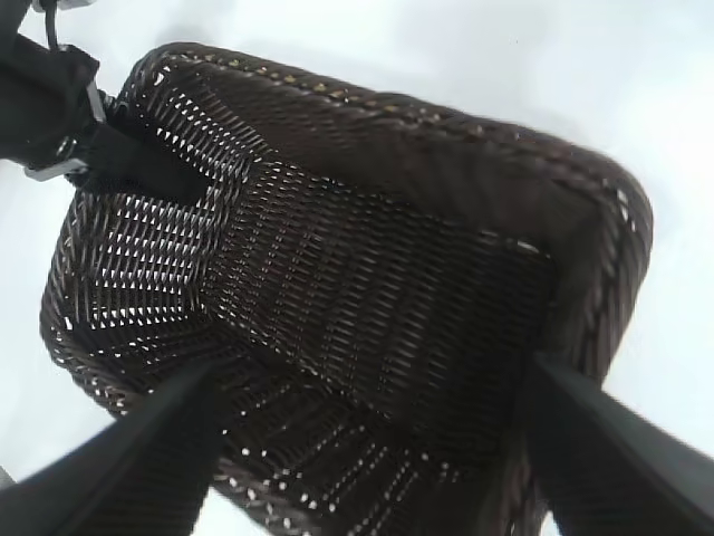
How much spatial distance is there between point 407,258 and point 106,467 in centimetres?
28.1

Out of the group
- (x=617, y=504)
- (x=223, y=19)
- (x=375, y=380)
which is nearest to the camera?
(x=617, y=504)

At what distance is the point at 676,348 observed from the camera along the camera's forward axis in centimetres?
28.4

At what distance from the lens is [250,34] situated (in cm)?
48.1

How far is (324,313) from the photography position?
0.366 metres

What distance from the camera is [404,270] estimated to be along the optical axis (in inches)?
13.82

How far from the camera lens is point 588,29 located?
1.154 ft

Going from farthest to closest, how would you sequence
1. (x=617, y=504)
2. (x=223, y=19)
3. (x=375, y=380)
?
1. (x=223, y=19)
2. (x=375, y=380)
3. (x=617, y=504)

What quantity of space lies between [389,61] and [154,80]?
160 millimetres

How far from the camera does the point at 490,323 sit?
32.0 centimetres

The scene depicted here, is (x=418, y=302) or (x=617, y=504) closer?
(x=617, y=504)

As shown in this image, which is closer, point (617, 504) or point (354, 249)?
point (617, 504)

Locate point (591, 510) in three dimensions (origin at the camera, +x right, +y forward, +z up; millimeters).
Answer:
(37, 93, -41)

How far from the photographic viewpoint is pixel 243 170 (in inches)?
16.72

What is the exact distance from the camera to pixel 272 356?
14.38 inches

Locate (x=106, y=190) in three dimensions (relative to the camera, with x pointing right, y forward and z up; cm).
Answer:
(-15.8, 35.9, 4.1)

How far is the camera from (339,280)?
0.369 meters

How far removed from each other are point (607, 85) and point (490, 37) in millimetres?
85

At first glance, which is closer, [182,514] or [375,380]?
[182,514]

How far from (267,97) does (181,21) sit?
25.9 cm

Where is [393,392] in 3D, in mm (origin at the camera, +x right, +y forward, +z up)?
(19, 331, -79)

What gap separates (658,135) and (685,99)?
0.024 metres

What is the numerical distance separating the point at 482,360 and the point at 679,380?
9.5 cm
